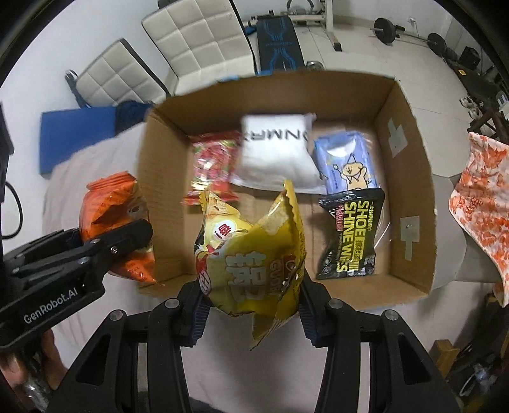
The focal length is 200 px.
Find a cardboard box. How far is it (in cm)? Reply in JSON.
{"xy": [373, 101], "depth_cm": 19.9}
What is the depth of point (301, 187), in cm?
24.1
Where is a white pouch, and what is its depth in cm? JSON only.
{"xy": [274, 155], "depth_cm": 22.8}
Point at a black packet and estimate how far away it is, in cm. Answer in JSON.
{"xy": [349, 255], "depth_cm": 22.1}
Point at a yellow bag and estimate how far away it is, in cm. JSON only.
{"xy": [250, 268], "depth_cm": 8.0}
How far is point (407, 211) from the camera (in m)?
0.184
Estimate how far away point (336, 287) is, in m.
0.207
